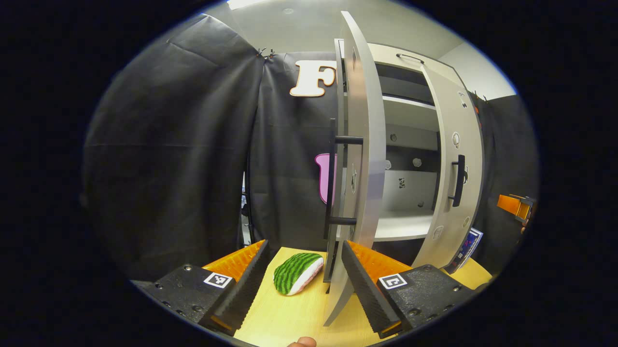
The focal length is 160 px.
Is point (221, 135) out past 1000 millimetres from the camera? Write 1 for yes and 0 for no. 0
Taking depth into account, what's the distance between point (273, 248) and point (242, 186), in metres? Looks like 0.458 metres.
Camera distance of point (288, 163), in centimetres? The camera is 76.3 centimetres from point (288, 163).
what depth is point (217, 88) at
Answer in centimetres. 43.3 centimetres.
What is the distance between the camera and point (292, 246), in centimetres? 82.9 centimetres.
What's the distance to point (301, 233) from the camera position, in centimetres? 80.6 centimetres, roughly.
